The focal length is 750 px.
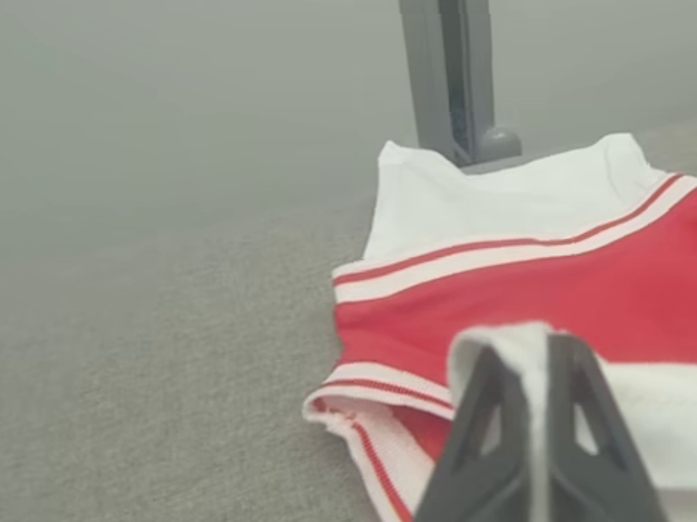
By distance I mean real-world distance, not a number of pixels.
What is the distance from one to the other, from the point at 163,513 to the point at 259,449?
30mm

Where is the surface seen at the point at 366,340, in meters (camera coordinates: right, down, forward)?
(0.006, 0.027, 0.261)

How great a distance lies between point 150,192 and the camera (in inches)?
24.77

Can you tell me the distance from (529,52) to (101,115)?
0.33 metres

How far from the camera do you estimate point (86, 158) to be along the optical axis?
1.985 feet

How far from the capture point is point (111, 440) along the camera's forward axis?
10.15 inches

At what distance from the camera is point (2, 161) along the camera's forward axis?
59.6cm

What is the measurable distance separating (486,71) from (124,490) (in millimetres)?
485

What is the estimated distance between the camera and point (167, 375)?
27.9cm

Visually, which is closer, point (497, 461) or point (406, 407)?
point (497, 461)

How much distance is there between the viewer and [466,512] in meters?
0.07

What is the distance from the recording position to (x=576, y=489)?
7.2cm

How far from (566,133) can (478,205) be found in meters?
0.38

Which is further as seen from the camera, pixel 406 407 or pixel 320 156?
pixel 320 156

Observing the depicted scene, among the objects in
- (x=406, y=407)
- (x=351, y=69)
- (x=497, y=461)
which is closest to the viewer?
(x=497, y=461)

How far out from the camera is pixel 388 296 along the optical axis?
0.870 ft

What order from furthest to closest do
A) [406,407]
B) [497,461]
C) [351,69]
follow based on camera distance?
[351,69]
[406,407]
[497,461]

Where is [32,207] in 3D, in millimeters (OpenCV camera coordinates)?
(-223, -39, 622)

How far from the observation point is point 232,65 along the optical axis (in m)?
0.58

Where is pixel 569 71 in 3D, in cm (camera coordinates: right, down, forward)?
(18.8, -16.6, 63.7)

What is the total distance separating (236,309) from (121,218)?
36.2cm

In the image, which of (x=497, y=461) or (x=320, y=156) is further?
(x=320, y=156)

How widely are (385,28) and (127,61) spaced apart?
0.588 feet
